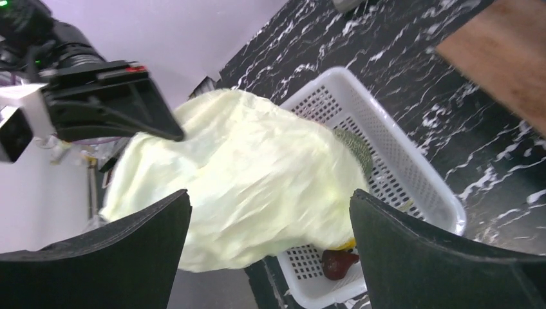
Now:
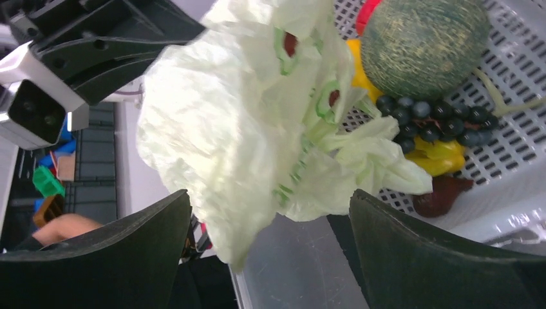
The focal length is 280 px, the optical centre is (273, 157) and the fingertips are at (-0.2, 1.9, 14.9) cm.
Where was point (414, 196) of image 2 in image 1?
[326, 263]
